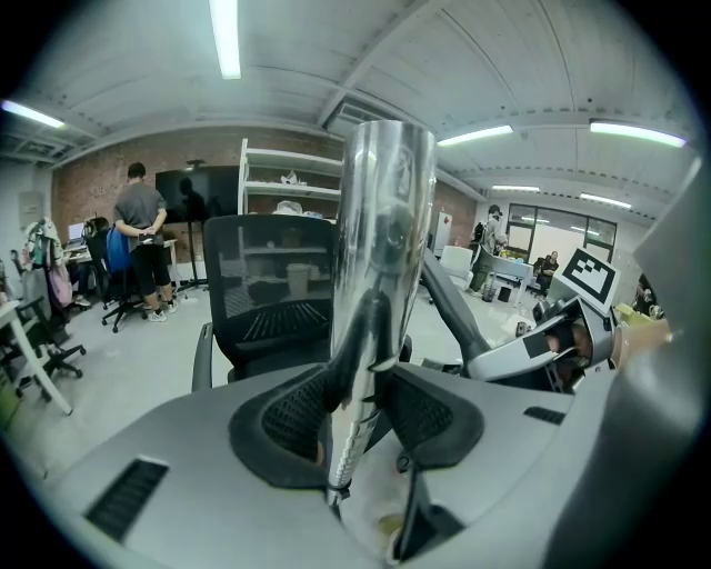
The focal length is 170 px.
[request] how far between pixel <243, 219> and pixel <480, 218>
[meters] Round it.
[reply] Approximately 7.4 m
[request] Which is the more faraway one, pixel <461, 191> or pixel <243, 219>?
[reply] Pixel <461, 191>
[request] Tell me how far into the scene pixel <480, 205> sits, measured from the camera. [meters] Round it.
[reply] Approximately 5.2 m
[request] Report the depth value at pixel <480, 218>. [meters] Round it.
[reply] Approximately 5.3 m
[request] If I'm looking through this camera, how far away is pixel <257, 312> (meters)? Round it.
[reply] Approximately 0.5 m
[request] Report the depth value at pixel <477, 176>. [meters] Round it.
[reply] Approximately 3.6 m
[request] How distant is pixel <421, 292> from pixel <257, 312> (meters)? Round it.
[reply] Approximately 2.8 m
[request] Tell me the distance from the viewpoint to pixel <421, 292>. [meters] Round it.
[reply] Approximately 2.9 m
